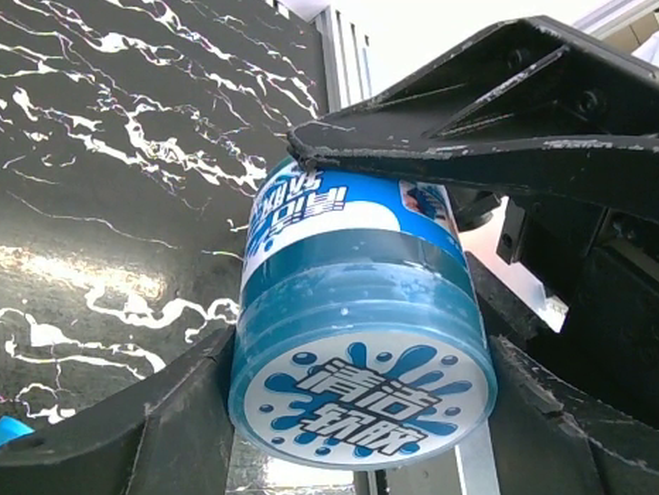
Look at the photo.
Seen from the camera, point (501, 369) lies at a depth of 123 mm.
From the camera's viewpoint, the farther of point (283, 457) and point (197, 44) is point (197, 44).
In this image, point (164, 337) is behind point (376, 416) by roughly 257 mm.
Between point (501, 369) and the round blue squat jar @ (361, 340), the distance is 36 mm.
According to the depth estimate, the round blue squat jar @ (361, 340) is 111 mm from the camera.
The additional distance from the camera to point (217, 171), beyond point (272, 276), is 356 mm.
